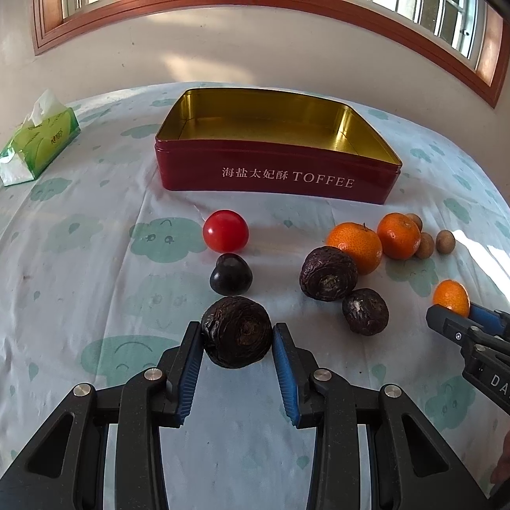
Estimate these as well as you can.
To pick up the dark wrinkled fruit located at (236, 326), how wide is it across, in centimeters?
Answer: 3.3 centimeters
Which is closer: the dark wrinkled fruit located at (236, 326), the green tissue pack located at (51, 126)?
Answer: The dark wrinkled fruit is the nearer one.
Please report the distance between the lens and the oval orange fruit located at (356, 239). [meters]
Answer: Maybe 0.144 meters.
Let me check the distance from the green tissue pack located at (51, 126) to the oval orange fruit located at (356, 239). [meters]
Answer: Estimated: 0.420 meters.
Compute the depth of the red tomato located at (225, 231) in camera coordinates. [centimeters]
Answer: Depth: 15.6 centimeters.
